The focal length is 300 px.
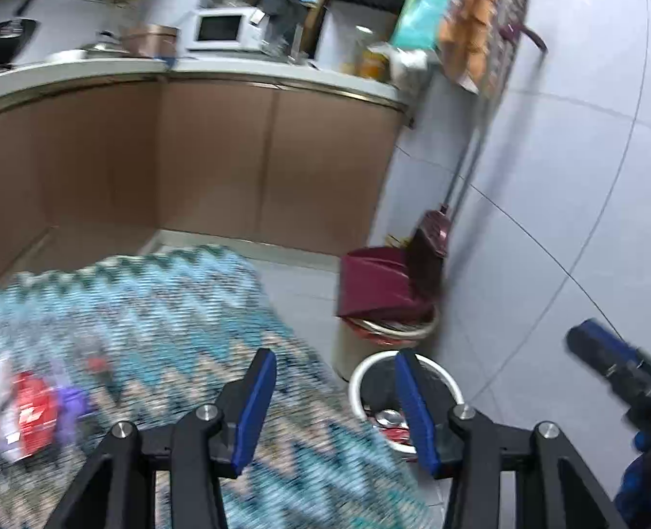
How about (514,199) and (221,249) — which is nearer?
(221,249)

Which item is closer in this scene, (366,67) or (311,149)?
(311,149)

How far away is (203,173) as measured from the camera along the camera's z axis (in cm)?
105.1

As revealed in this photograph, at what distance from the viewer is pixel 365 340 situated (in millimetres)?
711

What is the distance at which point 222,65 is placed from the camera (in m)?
0.828

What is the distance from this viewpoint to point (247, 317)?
0.353m

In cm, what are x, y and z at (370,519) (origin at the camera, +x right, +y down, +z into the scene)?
(3.6, 21.5, 18.3)

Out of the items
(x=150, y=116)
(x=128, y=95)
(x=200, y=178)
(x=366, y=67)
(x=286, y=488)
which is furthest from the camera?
(x=366, y=67)

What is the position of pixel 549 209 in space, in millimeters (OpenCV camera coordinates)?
(425, -111, 447)

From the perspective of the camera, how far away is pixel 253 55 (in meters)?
1.207

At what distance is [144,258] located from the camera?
402mm

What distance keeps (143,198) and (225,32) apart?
0.966 m

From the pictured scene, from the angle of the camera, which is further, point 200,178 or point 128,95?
point 200,178

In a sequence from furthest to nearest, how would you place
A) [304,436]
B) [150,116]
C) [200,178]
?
[200,178]
[150,116]
[304,436]

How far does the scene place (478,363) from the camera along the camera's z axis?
0.598m

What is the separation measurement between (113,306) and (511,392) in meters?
0.692

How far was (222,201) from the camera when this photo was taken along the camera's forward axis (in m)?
1.121

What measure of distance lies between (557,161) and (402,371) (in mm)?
576

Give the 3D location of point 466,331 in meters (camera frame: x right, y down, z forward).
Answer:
(0.353, 0.166, 0.677)

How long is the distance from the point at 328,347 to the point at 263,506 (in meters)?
0.790

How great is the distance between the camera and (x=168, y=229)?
1183 mm

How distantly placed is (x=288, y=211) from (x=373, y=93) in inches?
21.70

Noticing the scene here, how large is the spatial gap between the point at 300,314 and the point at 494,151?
824mm
